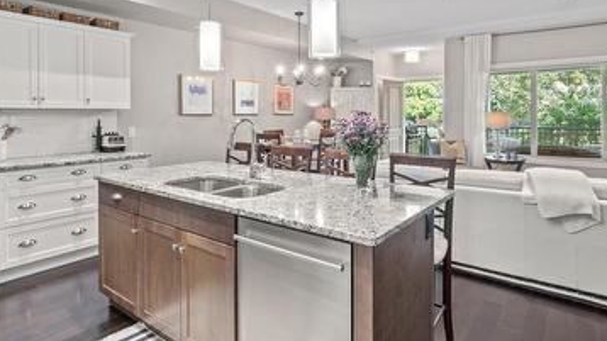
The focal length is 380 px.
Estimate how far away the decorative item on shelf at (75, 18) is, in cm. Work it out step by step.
Edge pixels: (59, 15), (91, 21)
True span ~ 32.5 cm
Apparent span = sqrt((91 - 59)**2 + (21 - 15)**2) = 33 px
Distance from the camera = focal length * true span / apparent span = 380 * 32.5 / 33 = 374.2 cm
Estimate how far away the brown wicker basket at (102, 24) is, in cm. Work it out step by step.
Edge pixels: (89, 21), (120, 26)
True span ~ 32.9 cm
Apparent span = sqrt((120 - 89)**2 + (26 - 21)**2) = 31 px
Distance from the camera = focal length * true span / apparent span = 380 * 32.9 / 31 = 403.3 cm
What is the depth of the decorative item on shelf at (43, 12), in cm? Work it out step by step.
Edge pixels: (23, 8), (60, 16)
True span ~ 34.9 cm
Apparent span = sqrt((60 - 23)**2 + (16 - 8)**2) = 38 px
Distance from the camera = focal length * true span / apparent span = 380 * 34.9 / 38 = 349.0 cm
